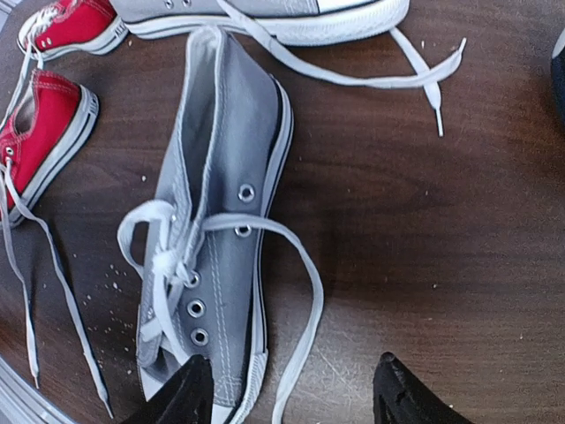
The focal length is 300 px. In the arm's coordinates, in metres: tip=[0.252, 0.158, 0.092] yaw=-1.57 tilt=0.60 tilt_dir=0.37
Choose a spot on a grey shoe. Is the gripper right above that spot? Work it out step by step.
Grey shoe: pixel (200, 306)
Where the gripper would land: (324, 318)
Offset right in the image ≈ -0.059 m
Offset up in the image ≈ 0.013 m
Image right, in the arm's axes = (cos(yaw), sin(yaw)) = (cos(-1.57), sin(-1.57)) = (0.001, -1.000)
Image up, in the arm's axes = (-sin(yaw), cos(yaw)) = (1.000, 0.001)
Move = offset right × image right + offset up × image up = -0.059 × (0.001, -1.000) + 0.013 × (1.000, 0.001) = (0.013, 0.059) m
Goal = tip + move = (0.252, 0.158) + (0.013, 0.059) = (0.265, 0.217) m
Distance to move = √(0.013² + 0.059²) = 0.060 m
Lined up (within 0.02 m)? 0.060 ≥ 0.02, so no
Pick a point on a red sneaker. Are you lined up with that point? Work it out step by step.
Red sneaker: pixel (69, 26)
Where the gripper would land: (324, 318)
Offset right in the image ≈ -0.226 m
Offset up in the image ≈ 0.254 m
Image right, in the arm's axes = (cos(yaw), sin(yaw)) = (cos(-1.57), sin(-1.57)) = (0.001, -1.000)
Image up, in the arm's axes = (-sin(yaw), cos(yaw)) = (1.000, 0.001)
Move = offset right × image right + offset up × image up = -0.226 × (0.001, -1.000) + 0.254 × (1.000, 0.001) = (0.254, 0.226) m
Goal = tip + move = (0.252, 0.158) + (0.254, 0.226) = (0.506, 0.384) m
Distance to move = √(0.254² + 0.226²) = 0.340 m
Lined up (within 0.02 m)? 0.340 ≥ 0.02, so no
